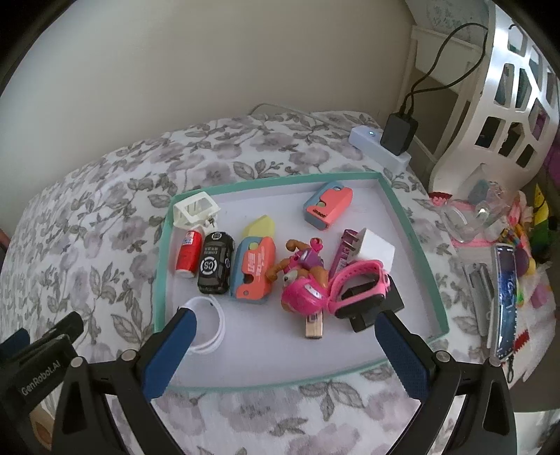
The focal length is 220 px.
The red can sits 8.7 inches from the camera.
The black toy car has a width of 1.3 inches.
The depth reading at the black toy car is 8.0 inches.
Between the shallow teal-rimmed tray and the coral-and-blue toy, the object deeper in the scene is the shallow teal-rimmed tray.
